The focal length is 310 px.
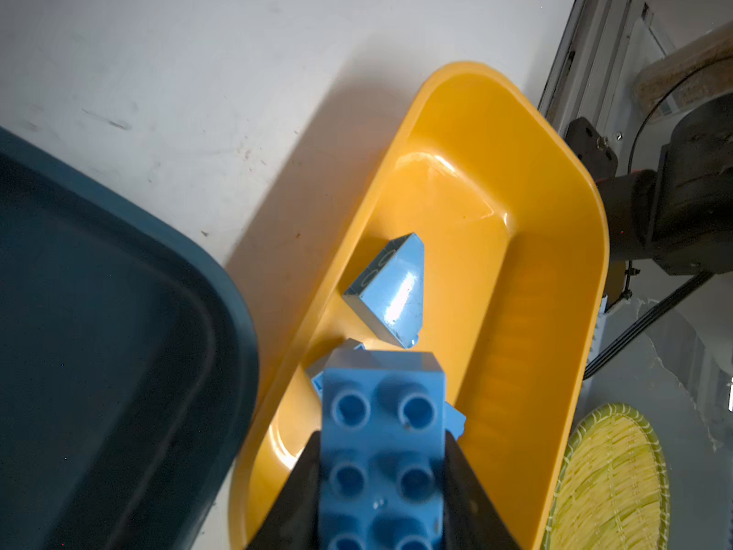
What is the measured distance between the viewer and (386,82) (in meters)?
0.206

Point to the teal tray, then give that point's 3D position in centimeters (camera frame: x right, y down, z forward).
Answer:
[83,332], at (-12.2, 2.3, 13.9)

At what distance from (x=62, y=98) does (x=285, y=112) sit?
0.315ft

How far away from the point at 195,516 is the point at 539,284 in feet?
0.737

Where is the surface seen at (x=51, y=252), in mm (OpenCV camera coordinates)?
(-131, -9, 135)

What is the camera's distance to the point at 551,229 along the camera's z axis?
0.220 m

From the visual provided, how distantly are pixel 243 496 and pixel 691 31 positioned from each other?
617 millimetres

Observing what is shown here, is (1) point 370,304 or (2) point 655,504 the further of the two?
(2) point 655,504

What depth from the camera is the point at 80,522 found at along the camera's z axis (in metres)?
0.137

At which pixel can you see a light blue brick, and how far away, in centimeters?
(384,409), 7.7 centimeters

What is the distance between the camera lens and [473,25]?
241mm

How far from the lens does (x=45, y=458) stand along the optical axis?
13.4 cm

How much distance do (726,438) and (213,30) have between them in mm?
679

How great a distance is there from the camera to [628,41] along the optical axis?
33.5 centimetres

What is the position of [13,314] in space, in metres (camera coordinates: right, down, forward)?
(-0.141, 0.015, 0.131)

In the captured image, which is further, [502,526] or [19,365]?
[19,365]

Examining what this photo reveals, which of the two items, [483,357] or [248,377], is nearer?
[248,377]

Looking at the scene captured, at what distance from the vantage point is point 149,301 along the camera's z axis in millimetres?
148

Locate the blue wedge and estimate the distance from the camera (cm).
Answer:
(393, 290), 16.3 cm

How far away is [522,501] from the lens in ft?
0.563
